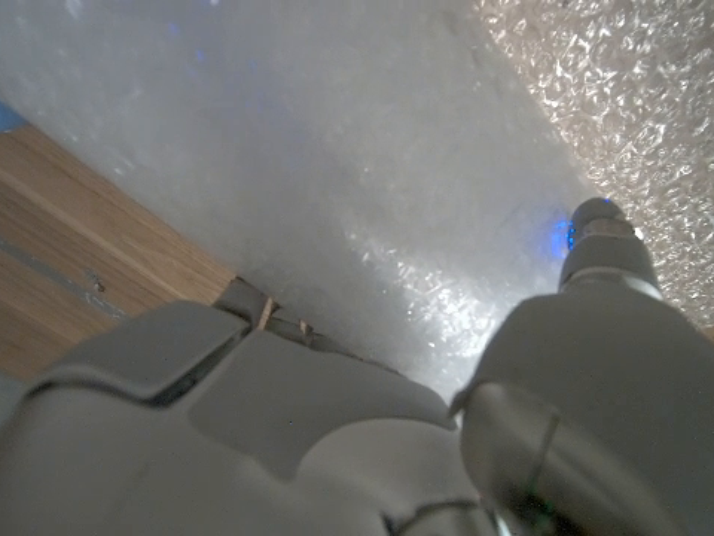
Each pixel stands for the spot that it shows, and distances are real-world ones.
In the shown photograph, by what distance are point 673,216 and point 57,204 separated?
1.360 ft

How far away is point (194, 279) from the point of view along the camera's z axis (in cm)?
27.8

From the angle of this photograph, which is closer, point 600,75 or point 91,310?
point 600,75

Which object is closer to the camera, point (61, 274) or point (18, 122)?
point (18, 122)

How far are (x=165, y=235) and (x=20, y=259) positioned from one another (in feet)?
0.540

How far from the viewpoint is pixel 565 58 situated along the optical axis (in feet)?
0.512

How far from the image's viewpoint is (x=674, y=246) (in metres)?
0.190

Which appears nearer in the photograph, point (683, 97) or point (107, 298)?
point (683, 97)

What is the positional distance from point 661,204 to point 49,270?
46.5 cm

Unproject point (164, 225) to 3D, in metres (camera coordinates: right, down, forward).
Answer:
(-0.142, -0.029, 0.253)

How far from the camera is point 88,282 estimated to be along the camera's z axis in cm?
30.8

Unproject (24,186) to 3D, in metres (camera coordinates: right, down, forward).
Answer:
(-0.246, -0.055, 0.258)

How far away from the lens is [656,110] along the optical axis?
0.159 m

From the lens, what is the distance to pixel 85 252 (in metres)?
0.286

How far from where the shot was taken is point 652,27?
0.146 metres

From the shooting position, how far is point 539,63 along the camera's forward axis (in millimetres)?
159

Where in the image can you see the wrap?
(333, 149)

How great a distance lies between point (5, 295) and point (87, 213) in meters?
0.182
